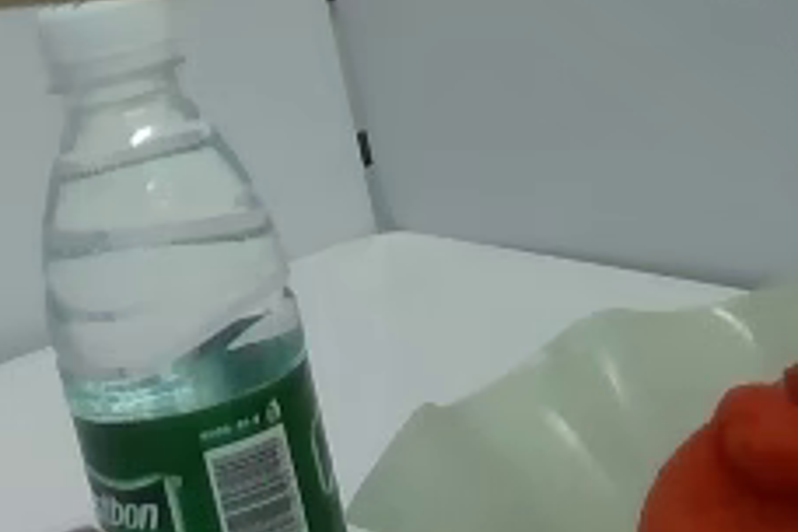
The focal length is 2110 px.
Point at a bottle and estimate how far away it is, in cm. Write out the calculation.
Position in the image: (176, 323)
Endpoints: (69, 391), (303, 333)
Size in pixels = √((303 − 69)² + (391 − 333)²) = 241 px
True size ≈ 5.8 cm
Depth = focal length × true size / size in pixels = 2110 × 5.8 / 241 = 50.8 cm
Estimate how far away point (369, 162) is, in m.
0.991
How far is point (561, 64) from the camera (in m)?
0.842
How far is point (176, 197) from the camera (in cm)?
50.1
